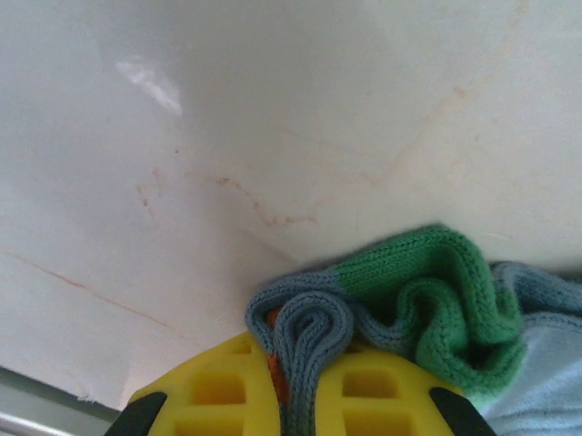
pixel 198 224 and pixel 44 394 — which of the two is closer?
pixel 198 224

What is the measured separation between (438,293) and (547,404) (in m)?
0.059

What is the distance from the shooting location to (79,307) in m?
0.094

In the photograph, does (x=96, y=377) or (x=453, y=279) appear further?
(x=96, y=377)

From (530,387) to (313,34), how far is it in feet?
0.328

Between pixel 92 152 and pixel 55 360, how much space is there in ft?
0.263

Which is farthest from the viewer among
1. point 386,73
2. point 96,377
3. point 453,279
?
point 96,377

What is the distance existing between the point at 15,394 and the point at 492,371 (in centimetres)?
15.1

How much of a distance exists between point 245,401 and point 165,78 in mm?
58

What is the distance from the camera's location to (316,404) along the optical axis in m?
0.059

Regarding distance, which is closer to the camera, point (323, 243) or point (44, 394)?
point (323, 243)

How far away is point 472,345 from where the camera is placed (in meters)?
0.077

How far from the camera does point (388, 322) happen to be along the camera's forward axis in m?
0.084

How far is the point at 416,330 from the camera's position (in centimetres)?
7.7

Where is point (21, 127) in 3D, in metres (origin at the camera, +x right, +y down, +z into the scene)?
(-0.048, -0.016, 0.063)

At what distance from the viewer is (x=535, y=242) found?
0.077 meters

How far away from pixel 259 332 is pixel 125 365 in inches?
2.24

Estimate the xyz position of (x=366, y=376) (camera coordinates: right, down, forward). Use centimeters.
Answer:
(1.5, 3.1, 7.0)

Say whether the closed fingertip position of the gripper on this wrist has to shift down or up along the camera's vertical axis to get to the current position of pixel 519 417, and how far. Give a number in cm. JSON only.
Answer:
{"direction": "down", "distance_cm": 2.3}

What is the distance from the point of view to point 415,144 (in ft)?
0.209

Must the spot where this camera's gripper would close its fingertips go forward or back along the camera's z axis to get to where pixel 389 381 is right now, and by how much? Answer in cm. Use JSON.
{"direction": "back", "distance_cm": 2.7}

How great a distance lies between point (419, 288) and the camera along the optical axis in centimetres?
7.7

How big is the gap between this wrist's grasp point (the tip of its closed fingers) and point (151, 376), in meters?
0.054

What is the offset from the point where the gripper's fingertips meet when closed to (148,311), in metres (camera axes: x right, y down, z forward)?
(-0.039, -0.010, 0.000)

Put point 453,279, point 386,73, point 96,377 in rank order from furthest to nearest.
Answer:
1. point 96,377
2. point 453,279
3. point 386,73

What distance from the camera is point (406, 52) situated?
0.179ft

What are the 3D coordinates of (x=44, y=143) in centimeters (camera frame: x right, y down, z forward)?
(-4.5, -1.4, 6.5)
